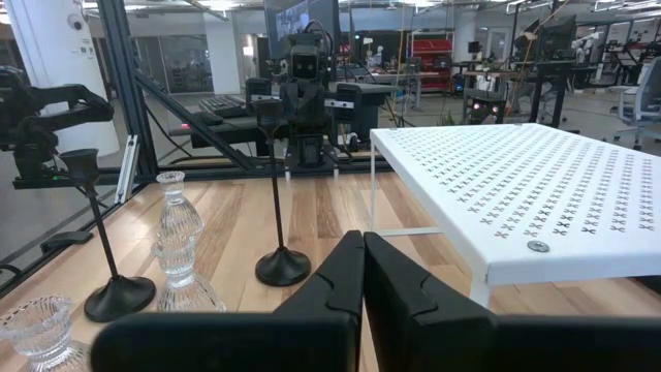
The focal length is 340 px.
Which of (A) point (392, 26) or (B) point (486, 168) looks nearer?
(B) point (486, 168)

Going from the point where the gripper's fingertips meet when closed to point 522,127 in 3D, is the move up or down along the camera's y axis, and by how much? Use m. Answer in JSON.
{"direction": "up", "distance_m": 0.096}

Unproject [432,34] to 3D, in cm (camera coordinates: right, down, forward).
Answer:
(124.9, -187.9, 412.6)

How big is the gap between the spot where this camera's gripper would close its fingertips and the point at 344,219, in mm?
434

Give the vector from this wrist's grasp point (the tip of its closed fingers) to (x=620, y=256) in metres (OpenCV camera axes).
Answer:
(0.124, 0.014, 0.046)

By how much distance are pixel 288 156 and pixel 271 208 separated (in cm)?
22.5

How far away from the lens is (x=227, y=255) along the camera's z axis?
0.450m

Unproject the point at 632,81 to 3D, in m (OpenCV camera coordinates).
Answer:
(4.057, -1.425, 4.491)

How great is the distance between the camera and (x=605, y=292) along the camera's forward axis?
356 mm

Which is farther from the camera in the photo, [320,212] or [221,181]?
[221,181]

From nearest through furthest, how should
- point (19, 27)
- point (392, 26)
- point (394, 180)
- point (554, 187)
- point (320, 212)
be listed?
point (554, 187) → point (320, 212) → point (394, 180) → point (19, 27) → point (392, 26)

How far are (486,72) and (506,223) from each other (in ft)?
14.927

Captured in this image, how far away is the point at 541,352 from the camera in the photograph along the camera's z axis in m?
0.034

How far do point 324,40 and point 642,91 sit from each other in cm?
454.1

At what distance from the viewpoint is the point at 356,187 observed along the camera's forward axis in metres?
0.676

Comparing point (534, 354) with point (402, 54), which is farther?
point (402, 54)

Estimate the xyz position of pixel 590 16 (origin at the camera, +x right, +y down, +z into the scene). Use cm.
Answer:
(322.3, -212.6, 414.8)

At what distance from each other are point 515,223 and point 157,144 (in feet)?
2.532

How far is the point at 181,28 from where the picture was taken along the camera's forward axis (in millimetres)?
3466

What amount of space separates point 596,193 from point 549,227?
0.077m

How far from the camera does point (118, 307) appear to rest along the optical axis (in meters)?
0.353

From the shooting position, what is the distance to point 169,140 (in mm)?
824

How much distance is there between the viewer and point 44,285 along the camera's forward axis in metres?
0.397

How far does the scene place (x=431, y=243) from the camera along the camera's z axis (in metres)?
0.468

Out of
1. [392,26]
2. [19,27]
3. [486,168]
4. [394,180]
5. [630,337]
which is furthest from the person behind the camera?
[392,26]

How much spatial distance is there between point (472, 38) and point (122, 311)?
4750 mm

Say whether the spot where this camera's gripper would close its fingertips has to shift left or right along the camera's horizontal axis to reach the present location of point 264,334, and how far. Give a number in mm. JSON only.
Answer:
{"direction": "left", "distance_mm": 17}
